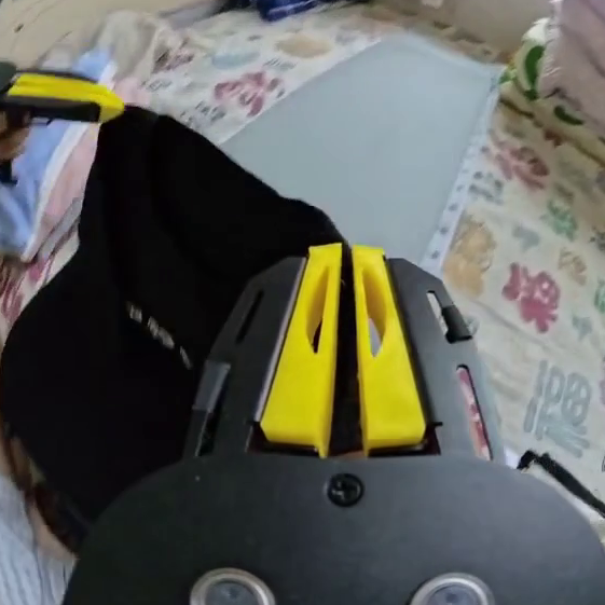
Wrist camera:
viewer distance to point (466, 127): 27.5in
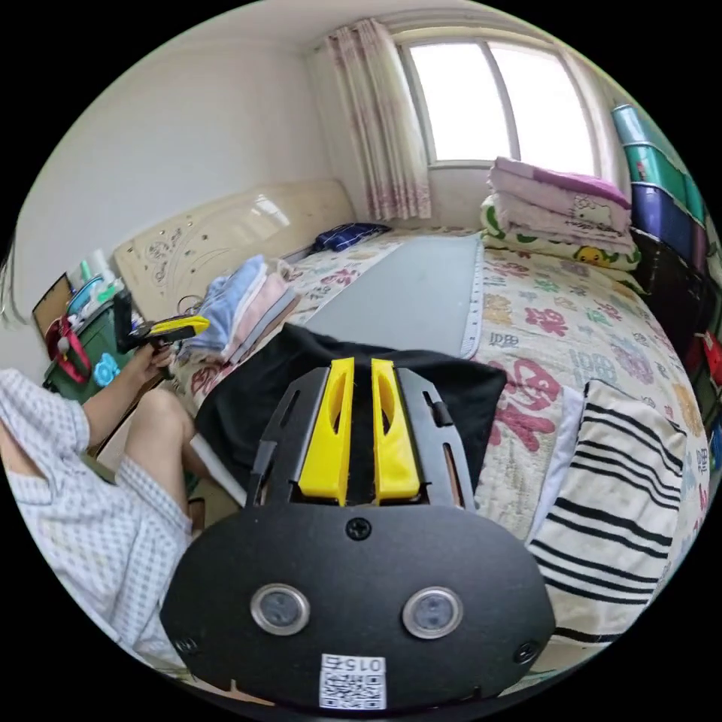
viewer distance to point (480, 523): 1.7in
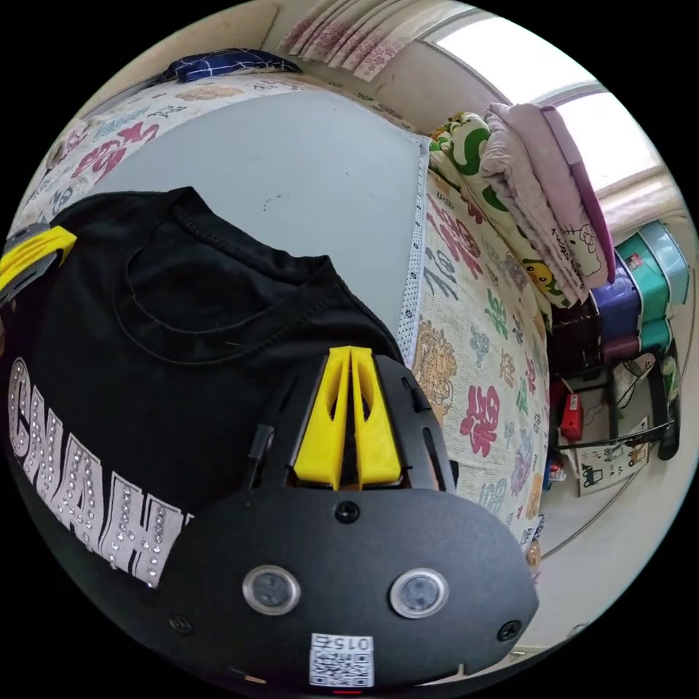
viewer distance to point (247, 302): 6.4in
